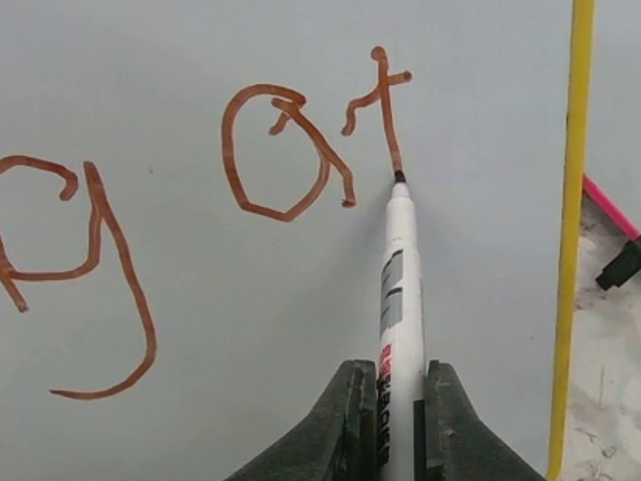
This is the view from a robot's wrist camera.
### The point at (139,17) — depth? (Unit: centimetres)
17.1 cm

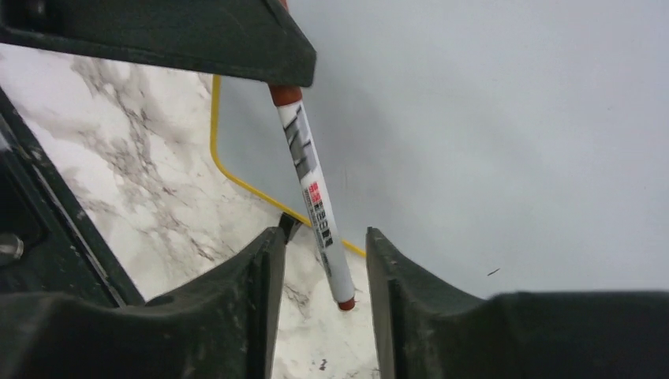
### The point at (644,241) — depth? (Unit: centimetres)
18.9 cm

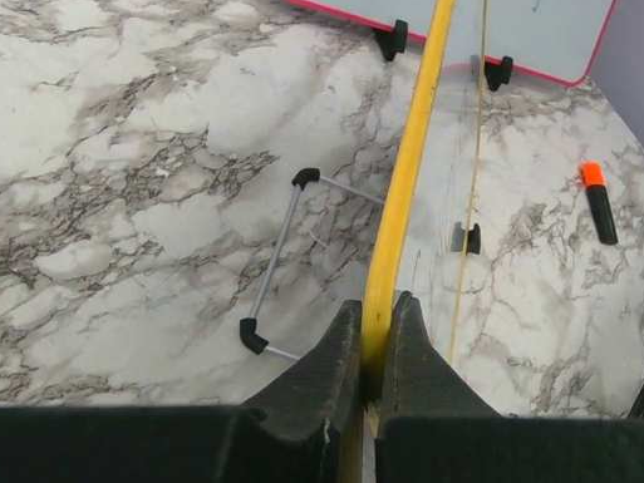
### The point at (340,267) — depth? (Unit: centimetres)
42.0 cm

